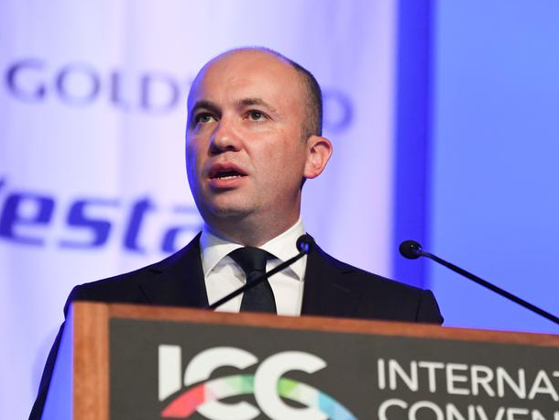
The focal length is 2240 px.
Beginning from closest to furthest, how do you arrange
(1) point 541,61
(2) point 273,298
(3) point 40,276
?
1. (2) point 273,298
2. (3) point 40,276
3. (1) point 541,61

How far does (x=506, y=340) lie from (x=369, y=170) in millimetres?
3331

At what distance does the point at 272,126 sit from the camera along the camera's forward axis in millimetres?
4582

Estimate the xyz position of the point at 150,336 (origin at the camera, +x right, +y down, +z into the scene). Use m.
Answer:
(-0.15, 0.14, 2.53)

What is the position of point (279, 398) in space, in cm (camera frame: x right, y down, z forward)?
(0, 21, 255)

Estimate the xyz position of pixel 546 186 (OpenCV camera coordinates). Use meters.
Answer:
(0.74, -0.06, 6.21)

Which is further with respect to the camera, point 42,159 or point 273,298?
point 42,159

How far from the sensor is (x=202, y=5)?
19.9ft

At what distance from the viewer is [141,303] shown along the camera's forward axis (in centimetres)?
421

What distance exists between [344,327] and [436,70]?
367 centimetres

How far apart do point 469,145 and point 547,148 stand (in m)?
0.22

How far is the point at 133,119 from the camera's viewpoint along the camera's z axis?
18.8ft

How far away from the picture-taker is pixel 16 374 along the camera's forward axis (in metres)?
5.22

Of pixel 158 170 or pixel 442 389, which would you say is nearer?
pixel 442 389

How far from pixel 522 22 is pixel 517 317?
36.4 inches

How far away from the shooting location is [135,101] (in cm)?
571

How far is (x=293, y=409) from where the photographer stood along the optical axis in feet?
8.36

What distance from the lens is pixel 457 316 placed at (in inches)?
234

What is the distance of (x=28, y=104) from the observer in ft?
18.4

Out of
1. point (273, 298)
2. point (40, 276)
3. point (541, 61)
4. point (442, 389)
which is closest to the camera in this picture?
point (442, 389)

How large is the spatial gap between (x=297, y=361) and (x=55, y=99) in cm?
313

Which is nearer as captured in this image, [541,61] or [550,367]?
[550,367]

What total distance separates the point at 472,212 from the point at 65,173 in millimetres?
1201
